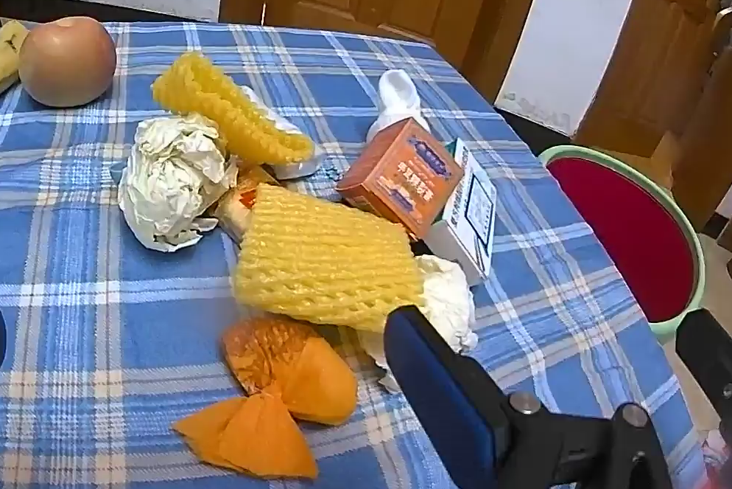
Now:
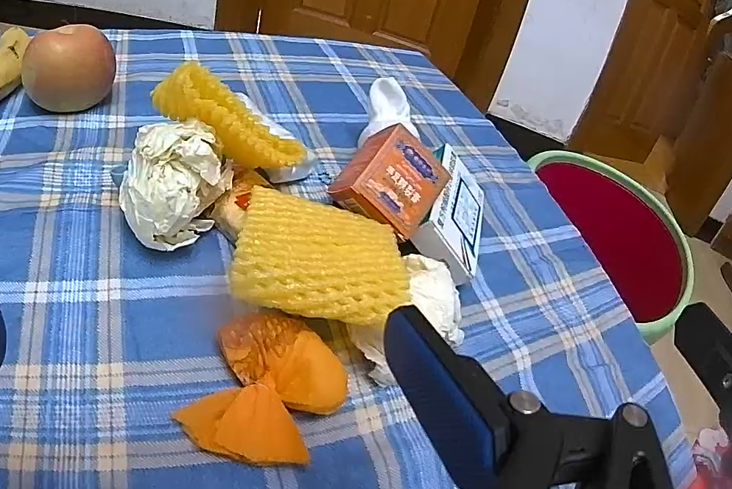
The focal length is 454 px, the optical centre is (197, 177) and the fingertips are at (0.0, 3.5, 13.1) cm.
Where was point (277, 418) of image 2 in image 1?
[284, 429]
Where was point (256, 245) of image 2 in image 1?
[262, 247]
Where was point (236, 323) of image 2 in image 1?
[241, 328]
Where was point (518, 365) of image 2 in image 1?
[532, 369]
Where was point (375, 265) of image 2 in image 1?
[388, 267]
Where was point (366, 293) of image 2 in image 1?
[379, 298]
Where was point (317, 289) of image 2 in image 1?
[326, 294]
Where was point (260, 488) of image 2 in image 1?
out of view
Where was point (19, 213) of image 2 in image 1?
[15, 212]
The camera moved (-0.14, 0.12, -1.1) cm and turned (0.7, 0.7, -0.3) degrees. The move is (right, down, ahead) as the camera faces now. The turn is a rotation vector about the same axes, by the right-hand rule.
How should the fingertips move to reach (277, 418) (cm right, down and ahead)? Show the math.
Match in image 1: (284, 429)
Lens distortion: too large to triangulate
Depth ≈ 16.2 cm
Right of the camera ≈ 3.2 cm
Down from the camera ≈ 9.7 cm
From the fingertips = (right, down, depth) − fingertips = (3.2, 9.7, 16.2) − (0.0, 3.5, 13.1) = (3.2, 6.2, 3.1) cm
Is that point where the fingertips would close? no
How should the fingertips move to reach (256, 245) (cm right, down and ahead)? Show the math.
Match in image 1: (262, 247)
Lens distortion: small
With the camera's turn undone = (262, 247) rotated by (-0.7, -0.7, 0.3) degrees = (256, 253)
Disparity in y = 253 − 245 = 8 px, too small to triangulate
Depth ≈ 18.5 cm
Right of the camera = (x − centre x) × depth ÷ focal length = (256 − 197) × 18.5 ÷ 454 = 2.4 cm
Down from the camera = (y − centre y) × depth ÷ focal length = (245 − 177) × 18.5 ÷ 454 = 2.8 cm
From the fingertips = (right, down, depth) − fingertips = (2.4, 2.8, 18.5) − (0.0, 3.5, 13.1) = (2.4, -0.7, 5.4) cm
Is that point where the fingertips would close? no
